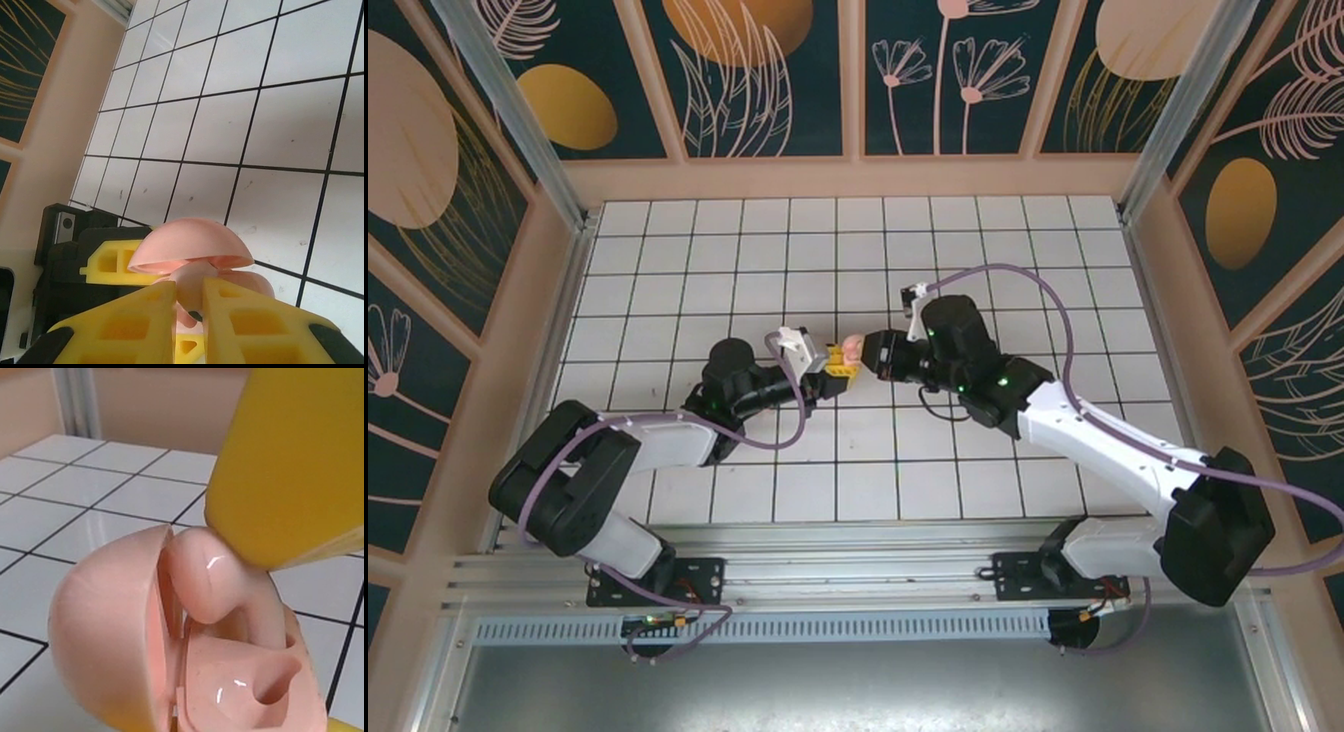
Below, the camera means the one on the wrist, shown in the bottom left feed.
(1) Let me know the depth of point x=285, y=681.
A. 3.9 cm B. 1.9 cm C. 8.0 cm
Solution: C
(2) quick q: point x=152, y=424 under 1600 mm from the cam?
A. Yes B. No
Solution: A
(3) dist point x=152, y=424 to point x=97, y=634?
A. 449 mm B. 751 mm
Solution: B
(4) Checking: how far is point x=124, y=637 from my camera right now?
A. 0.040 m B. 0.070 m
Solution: B
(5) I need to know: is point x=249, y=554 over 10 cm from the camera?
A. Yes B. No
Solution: B
